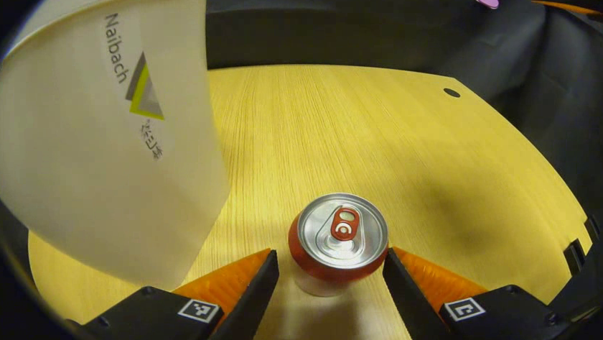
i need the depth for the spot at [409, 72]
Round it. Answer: 54 cm
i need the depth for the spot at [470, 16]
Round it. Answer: 37 cm
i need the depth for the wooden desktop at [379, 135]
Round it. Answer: 34 cm
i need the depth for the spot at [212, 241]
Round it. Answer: 21 cm
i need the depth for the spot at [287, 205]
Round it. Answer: 24 cm
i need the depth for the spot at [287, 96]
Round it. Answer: 41 cm
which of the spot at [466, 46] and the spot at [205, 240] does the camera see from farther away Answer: The spot at [466, 46]
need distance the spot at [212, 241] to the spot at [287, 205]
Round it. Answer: 9 cm
